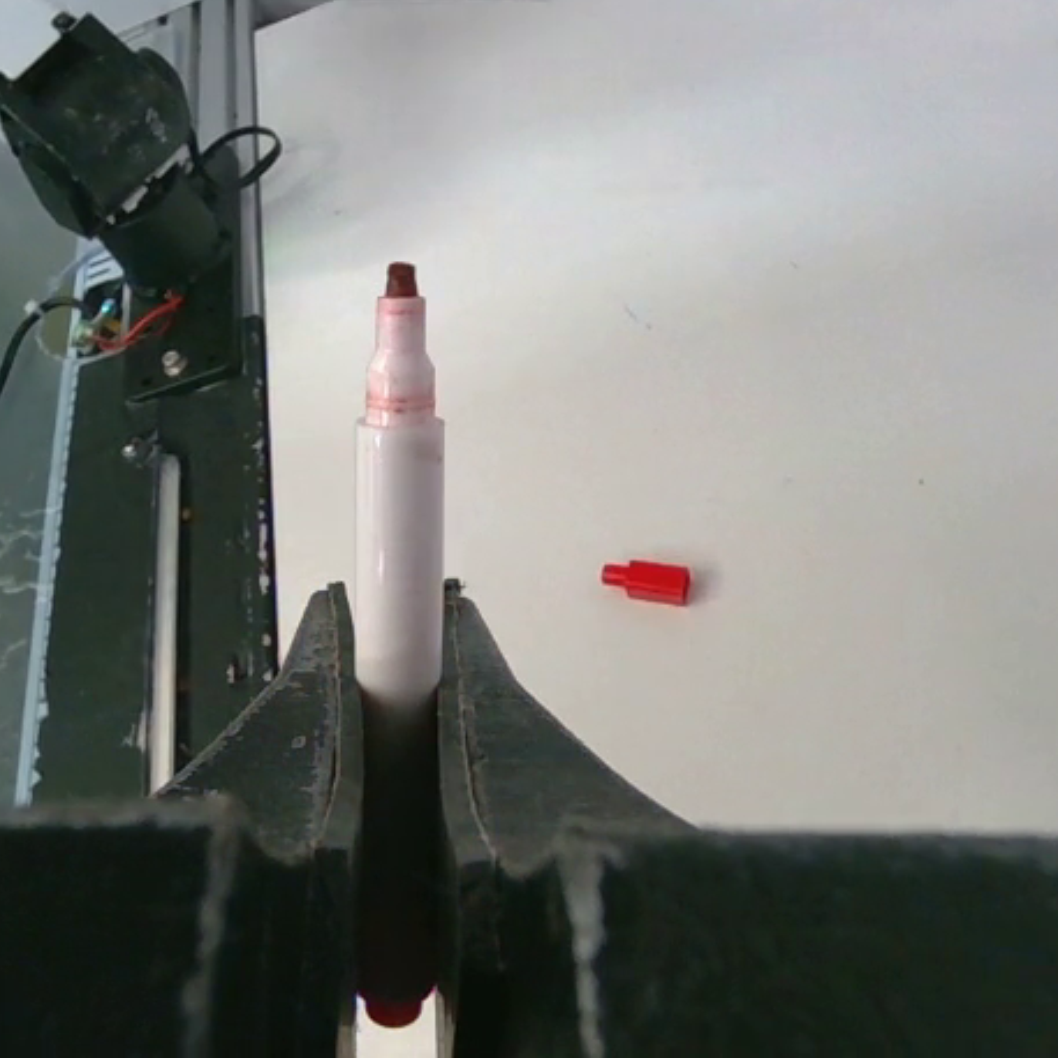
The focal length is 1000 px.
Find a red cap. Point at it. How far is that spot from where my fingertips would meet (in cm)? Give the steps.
Where the fingertips would meet: at (405, 616), depth ~ 14.9 cm
Red cap: at (649, 582), depth ~ 39.6 cm
Ahead = object depth - fingertip depth = 39.6 - 14.9 = 24.7 cm
Right of the fingertips ~ 9.4 cm
Down from the fingertips ~ 1.5 cm
Distance = sqrt(ahead**2 + right**2 + down**2) = sqrt(24.7**2 + 9.4**2 + 1.5**2) = 26.5 cm
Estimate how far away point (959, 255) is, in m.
0.438
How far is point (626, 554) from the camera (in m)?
0.417
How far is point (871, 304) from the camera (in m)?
0.439
